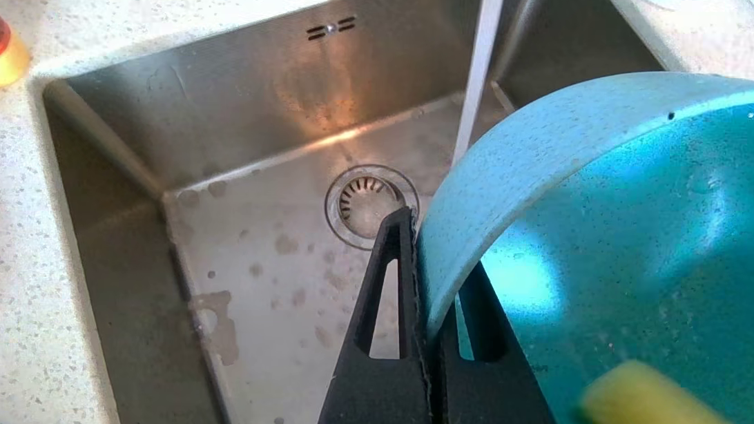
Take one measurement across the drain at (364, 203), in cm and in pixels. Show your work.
True span ≈ 11.6 cm
Endpoints: (332, 229), (403, 175)
Span in the image = √((403 − 332)² + (229 − 175)²) = 89 px
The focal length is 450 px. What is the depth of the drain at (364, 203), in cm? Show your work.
Distance = focal length × true span ÷ span in the image = 450 × 11.6 ÷ 89 = 58.7 cm
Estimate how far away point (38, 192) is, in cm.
31.1
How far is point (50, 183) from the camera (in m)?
0.315
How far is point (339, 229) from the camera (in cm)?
54.6
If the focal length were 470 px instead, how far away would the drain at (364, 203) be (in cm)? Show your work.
Distance = focal length × true span ÷ span in the image = 470 × 11.6 ÷ 89 = 61.3 cm
